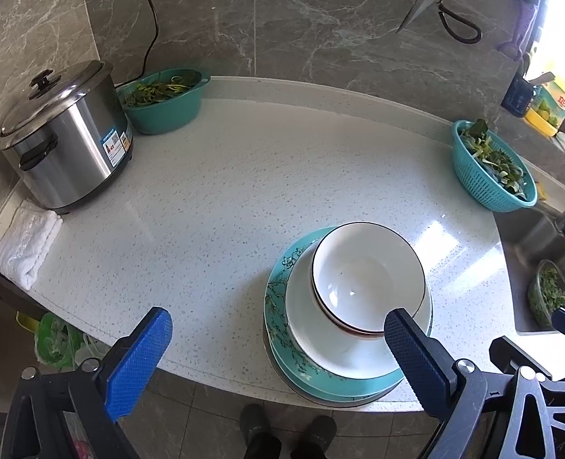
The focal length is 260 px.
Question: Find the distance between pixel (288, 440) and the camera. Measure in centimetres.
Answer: 69

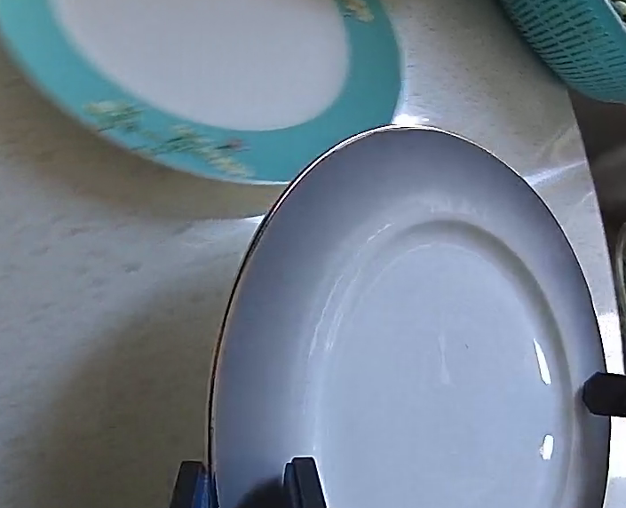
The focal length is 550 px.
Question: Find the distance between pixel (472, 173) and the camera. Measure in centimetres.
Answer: 18

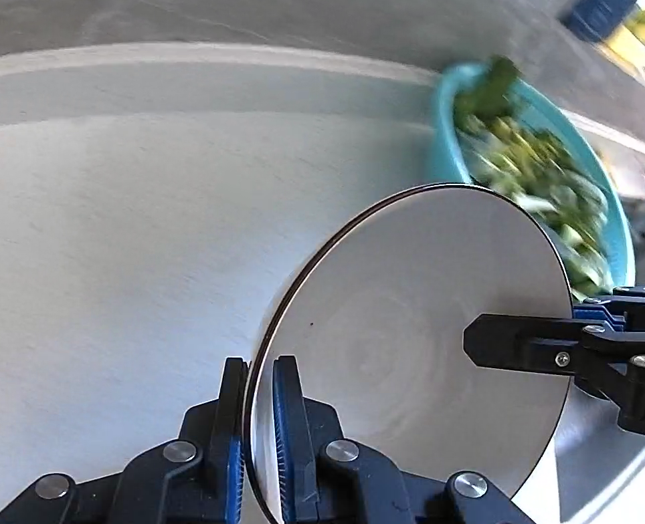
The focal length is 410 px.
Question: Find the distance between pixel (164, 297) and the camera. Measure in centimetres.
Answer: 26

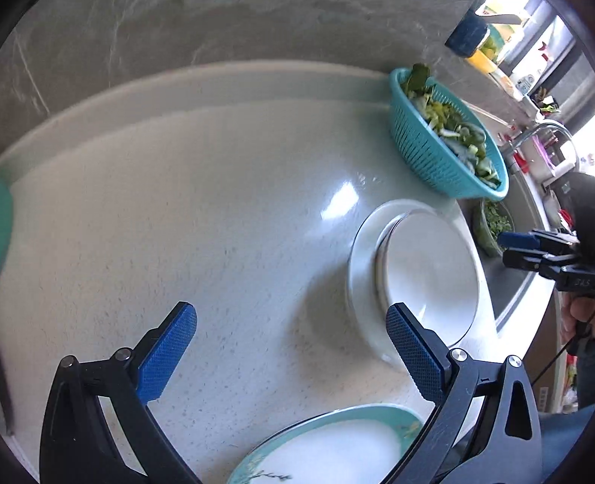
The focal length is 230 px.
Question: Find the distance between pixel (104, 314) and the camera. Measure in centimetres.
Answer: 15

